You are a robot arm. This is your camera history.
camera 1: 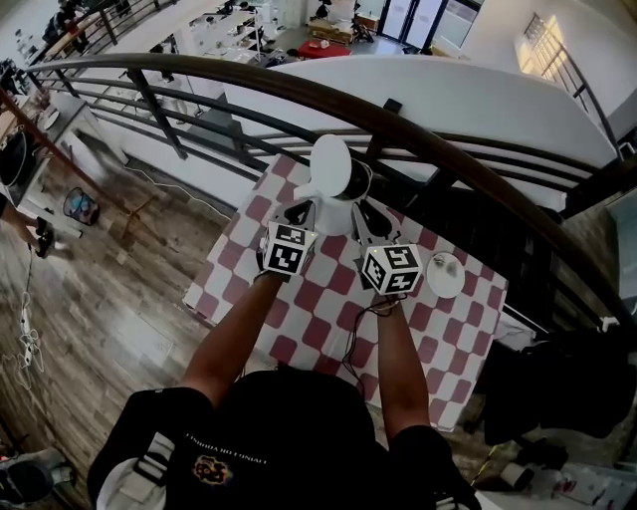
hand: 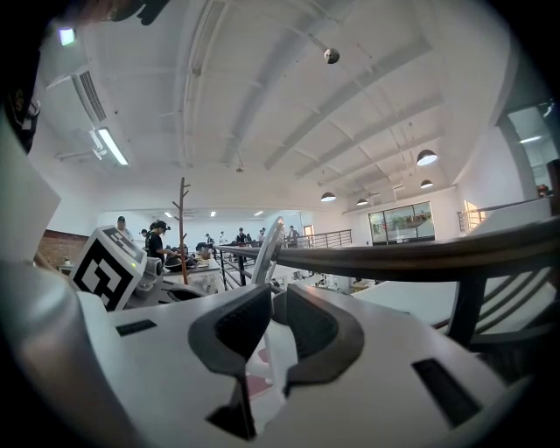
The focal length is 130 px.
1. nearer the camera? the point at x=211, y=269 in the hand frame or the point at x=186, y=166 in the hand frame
The point at x=211, y=269 in the hand frame
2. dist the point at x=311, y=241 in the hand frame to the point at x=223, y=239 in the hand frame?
3.51 metres
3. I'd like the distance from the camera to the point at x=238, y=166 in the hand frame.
4.24 metres
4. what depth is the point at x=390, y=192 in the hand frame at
4.36 metres
